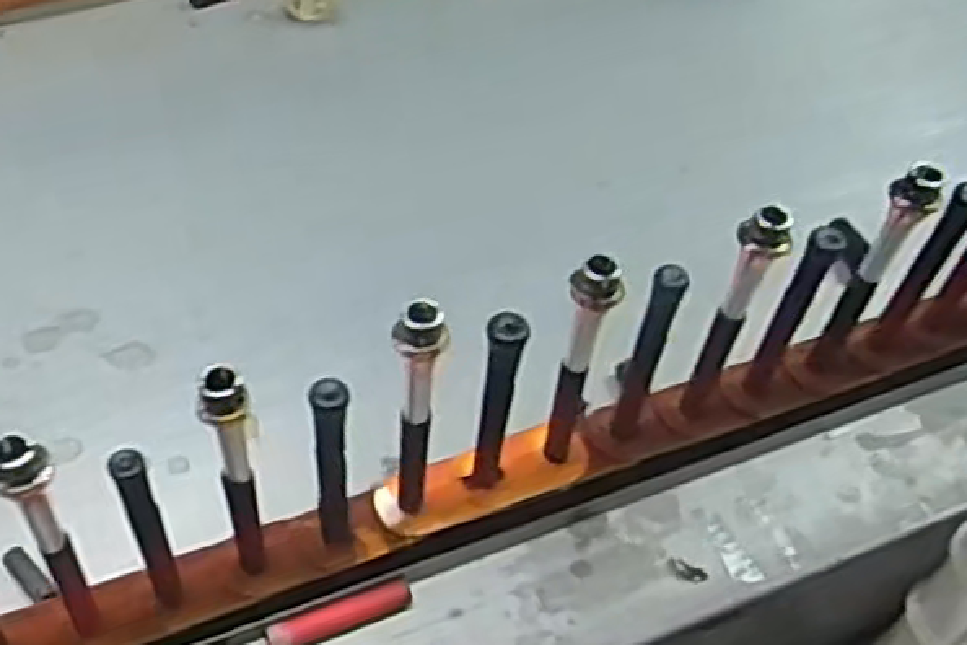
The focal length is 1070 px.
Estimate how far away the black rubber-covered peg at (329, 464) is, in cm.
60.1
